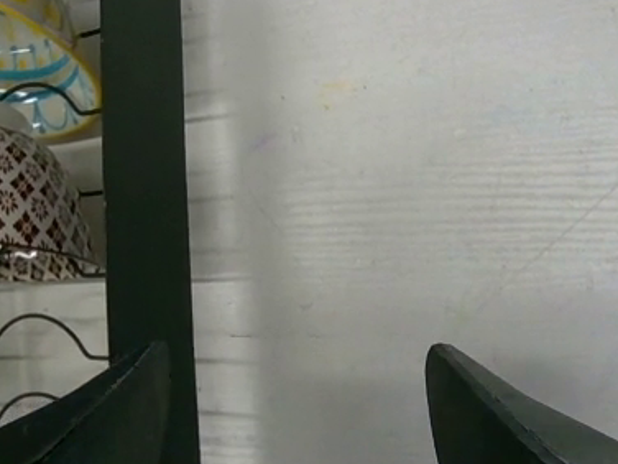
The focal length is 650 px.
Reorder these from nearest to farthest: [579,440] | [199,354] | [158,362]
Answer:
[579,440] < [158,362] < [199,354]

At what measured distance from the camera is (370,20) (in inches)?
10.25

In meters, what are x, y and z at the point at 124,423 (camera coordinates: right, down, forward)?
(-0.032, 0.033, 0.109)

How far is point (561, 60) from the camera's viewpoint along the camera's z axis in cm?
23.3

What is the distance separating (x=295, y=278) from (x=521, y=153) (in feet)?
0.327

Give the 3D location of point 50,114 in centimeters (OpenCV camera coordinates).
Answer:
(-11.9, -5.4, 29.9)

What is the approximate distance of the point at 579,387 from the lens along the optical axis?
0.223 meters

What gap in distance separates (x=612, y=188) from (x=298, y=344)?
0.131 meters

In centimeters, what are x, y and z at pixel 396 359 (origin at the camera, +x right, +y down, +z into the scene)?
(3.4, 4.9, 24.8)

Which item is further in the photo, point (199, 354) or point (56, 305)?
point (56, 305)

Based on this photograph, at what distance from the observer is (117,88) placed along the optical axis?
0.223m

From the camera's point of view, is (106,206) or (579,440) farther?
(106,206)

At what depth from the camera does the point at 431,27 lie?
25.1 cm

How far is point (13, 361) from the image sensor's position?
321mm

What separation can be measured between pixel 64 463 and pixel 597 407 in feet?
0.633

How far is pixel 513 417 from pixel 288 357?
175 millimetres

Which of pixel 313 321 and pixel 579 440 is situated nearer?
pixel 579 440

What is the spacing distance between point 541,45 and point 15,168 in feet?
0.624

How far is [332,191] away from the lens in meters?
0.262

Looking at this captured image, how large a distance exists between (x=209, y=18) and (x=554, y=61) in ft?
0.476

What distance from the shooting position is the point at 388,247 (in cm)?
25.2

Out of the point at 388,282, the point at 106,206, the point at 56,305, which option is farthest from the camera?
the point at 56,305

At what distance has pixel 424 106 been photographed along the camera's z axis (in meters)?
0.250
